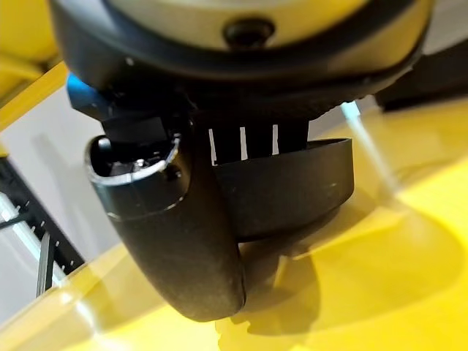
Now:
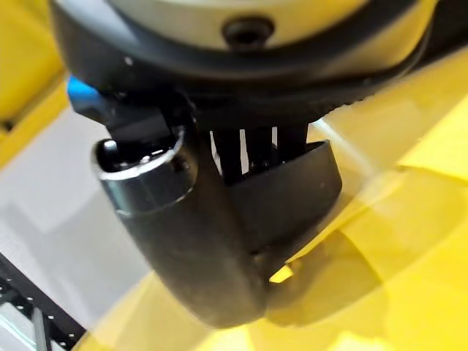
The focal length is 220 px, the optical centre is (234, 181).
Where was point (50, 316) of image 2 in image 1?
[57, 241]
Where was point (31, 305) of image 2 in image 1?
[43, 229]
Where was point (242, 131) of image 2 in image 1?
on the gripper
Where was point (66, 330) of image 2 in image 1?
[68, 256]
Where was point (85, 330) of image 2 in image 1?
[83, 261]
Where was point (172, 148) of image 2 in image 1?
moved
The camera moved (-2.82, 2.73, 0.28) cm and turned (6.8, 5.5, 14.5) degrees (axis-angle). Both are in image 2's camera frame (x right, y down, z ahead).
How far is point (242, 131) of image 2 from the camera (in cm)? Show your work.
In image 1: it moves with the camera, so can't triangulate
Depth ≈ 10.4 cm
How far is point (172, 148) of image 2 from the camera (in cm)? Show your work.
In image 1: it moved, so can't triangulate
Depth ≈ 5.8 cm
